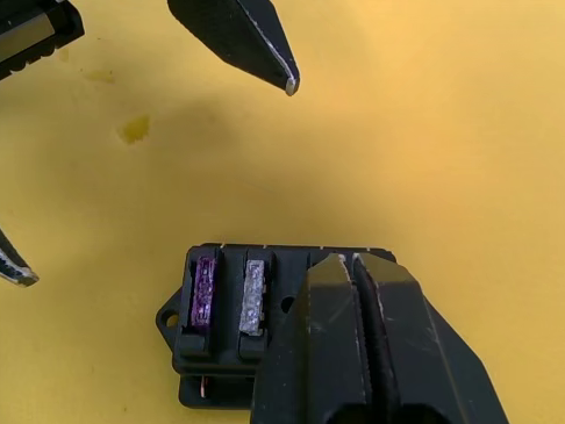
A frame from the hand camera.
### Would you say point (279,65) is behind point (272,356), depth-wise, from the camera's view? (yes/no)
yes

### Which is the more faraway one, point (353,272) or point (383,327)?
The farther one is point (353,272).

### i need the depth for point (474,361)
It's 6.4cm away.

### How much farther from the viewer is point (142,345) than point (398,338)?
Close to 7.6cm.

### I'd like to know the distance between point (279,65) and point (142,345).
Just about 9.2cm.

